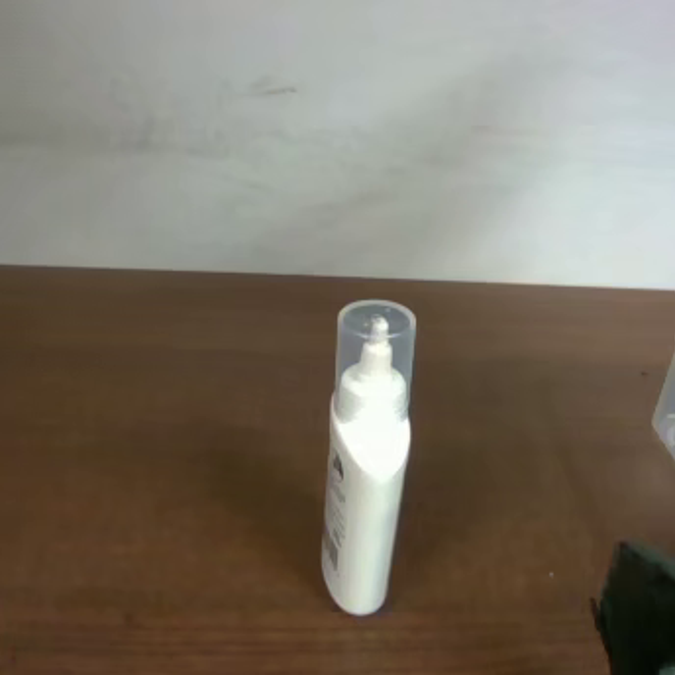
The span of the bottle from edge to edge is 3.0 centimetres.
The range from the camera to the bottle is 24.5 centimetres.
